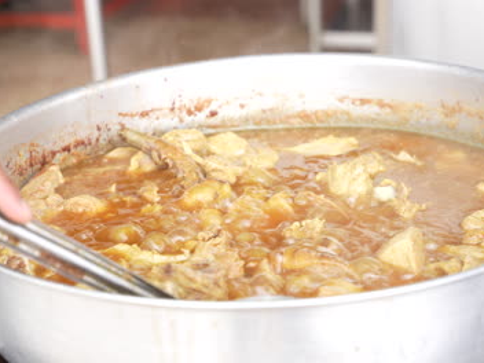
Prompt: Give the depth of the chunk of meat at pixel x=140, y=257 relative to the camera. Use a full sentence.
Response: The estimated depth of the chunk of meat at pixel x=140, y=257 from the camera is 70.5 cm.

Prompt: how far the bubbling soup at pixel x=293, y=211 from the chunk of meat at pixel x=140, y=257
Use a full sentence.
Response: The actual distance between the bubbling soup at pixel x=293, y=211 and the chunk of meat at pixel x=140, y=257 is close to 12.2 cm.

